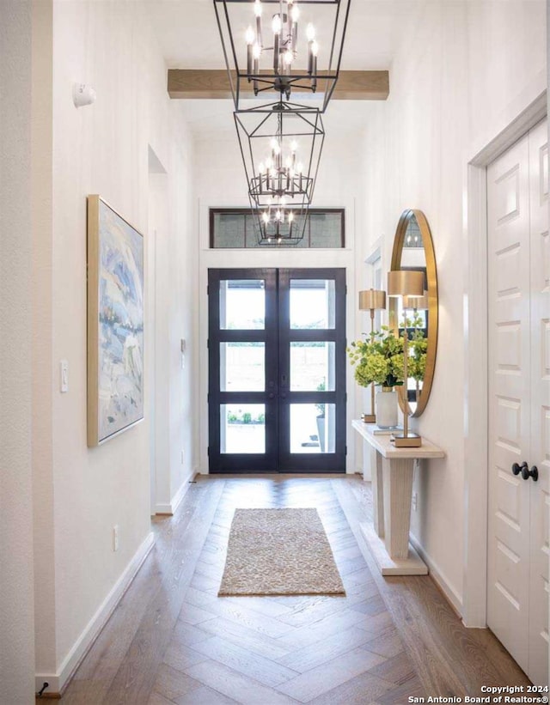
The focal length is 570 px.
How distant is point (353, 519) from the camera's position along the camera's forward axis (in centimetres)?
461

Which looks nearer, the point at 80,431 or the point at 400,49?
the point at 80,431

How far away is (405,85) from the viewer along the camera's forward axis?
13.7 ft

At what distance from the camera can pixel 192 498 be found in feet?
17.4

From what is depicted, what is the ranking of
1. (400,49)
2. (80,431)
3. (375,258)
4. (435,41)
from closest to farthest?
(80,431), (435,41), (400,49), (375,258)

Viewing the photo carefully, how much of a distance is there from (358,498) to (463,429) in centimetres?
260

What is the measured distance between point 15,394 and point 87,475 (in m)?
1.46

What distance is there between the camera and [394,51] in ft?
14.5

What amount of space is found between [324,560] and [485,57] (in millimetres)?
2957

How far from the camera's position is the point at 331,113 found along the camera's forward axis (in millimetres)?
5672

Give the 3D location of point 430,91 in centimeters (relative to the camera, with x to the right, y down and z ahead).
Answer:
(95, -159, 347)

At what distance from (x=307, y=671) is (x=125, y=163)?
2.80 metres

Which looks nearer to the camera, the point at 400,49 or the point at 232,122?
the point at 400,49

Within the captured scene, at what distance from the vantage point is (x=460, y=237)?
117 inches

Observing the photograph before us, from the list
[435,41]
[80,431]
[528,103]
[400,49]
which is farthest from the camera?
[400,49]

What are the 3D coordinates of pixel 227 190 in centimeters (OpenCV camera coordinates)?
(-52, -178, 629)

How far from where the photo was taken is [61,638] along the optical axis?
2303 mm

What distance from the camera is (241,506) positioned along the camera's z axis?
5.04 metres

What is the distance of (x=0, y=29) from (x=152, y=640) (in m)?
2.48

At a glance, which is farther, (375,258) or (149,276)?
(375,258)

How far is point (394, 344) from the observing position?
13.0ft

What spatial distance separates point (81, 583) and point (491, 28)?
3042 millimetres

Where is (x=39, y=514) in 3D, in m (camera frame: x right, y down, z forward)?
(-0.91, 0.63, 2.21)
